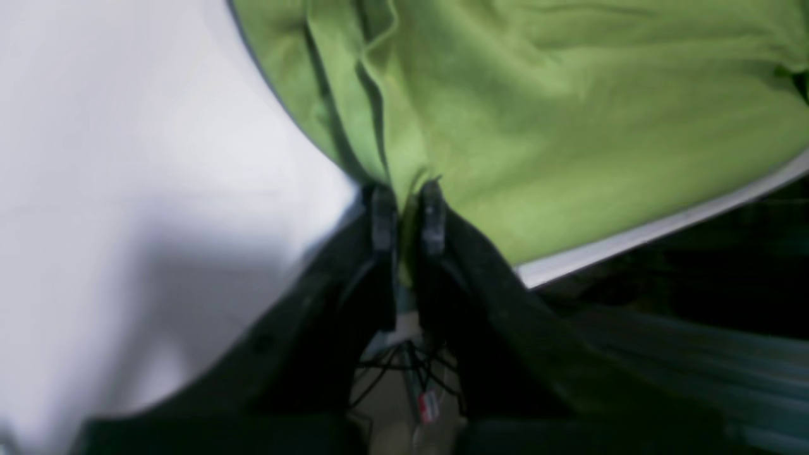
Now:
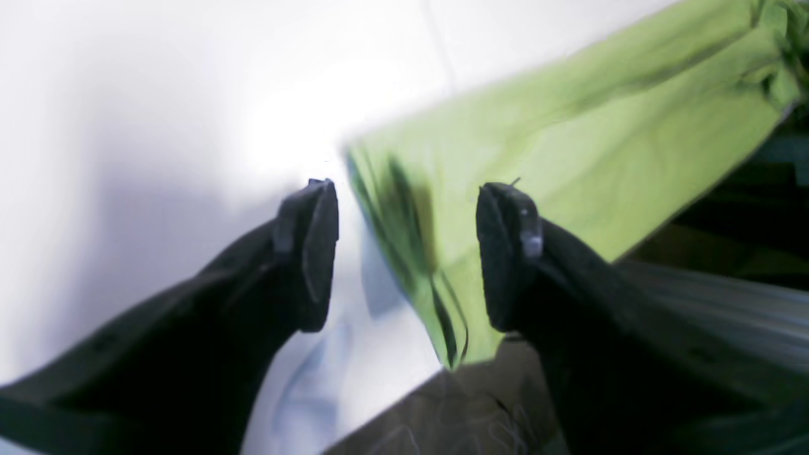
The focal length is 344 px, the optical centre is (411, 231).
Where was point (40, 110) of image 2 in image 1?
out of view
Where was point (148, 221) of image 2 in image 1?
out of view
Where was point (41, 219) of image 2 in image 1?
out of view
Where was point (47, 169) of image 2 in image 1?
out of view
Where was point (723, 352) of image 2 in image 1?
on the gripper
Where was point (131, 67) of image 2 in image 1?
out of view
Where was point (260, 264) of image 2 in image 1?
on the gripper
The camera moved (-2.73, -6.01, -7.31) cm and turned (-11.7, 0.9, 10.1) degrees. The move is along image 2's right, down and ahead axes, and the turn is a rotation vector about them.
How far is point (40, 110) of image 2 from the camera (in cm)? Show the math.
Match in image 1: out of view, so can't triangulate
Estimated depth ~ 12.2 cm
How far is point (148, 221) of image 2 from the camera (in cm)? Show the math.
Match in image 1: out of view, so can't triangulate
Estimated depth ~ 13.8 cm
